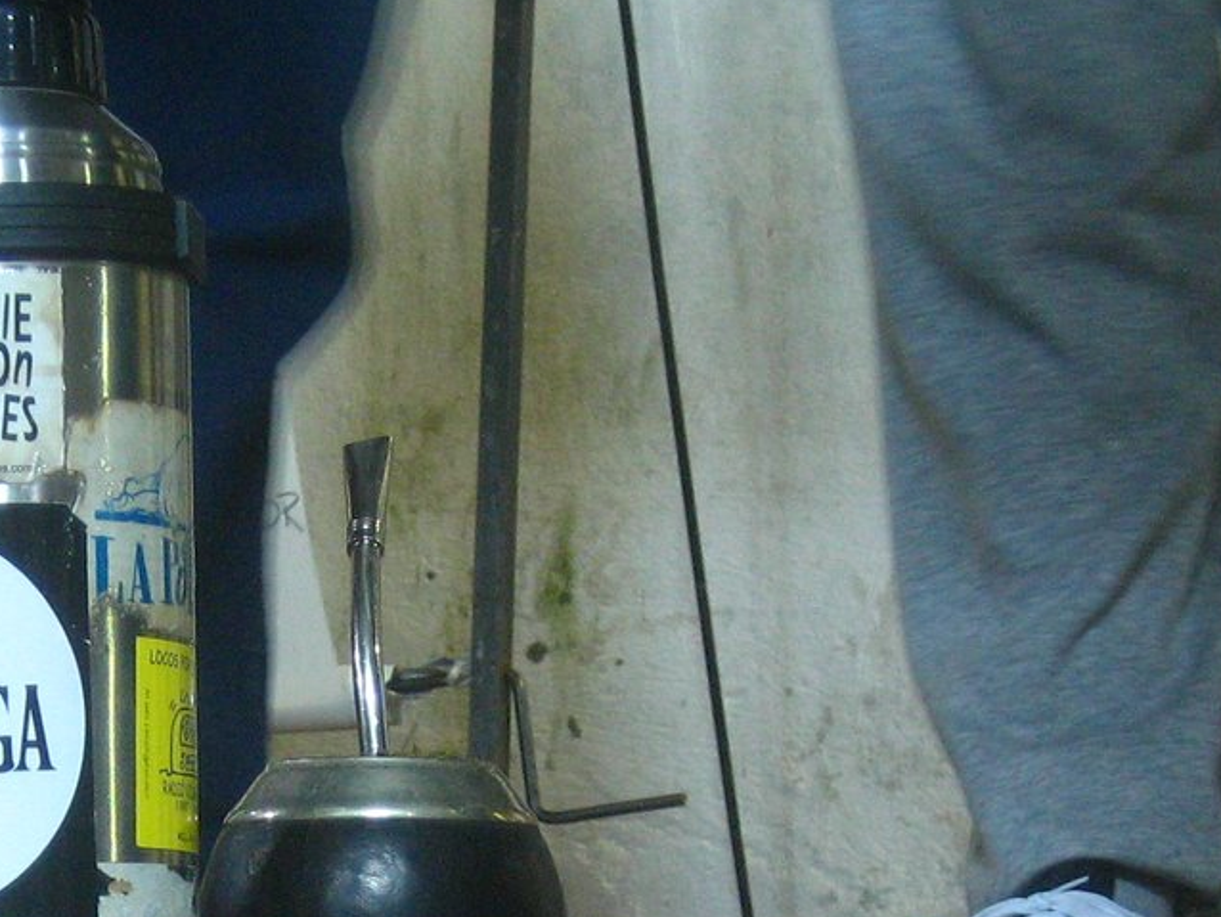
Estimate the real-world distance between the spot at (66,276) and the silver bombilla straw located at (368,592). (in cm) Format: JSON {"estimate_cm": 12.8}
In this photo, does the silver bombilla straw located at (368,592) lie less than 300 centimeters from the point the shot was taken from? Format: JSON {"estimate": true}
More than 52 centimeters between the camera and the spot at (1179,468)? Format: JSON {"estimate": true}
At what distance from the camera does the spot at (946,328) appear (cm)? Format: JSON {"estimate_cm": 116.3}
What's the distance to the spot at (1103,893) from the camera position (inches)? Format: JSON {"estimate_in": 45.6}
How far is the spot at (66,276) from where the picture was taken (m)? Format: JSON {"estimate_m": 1.211}
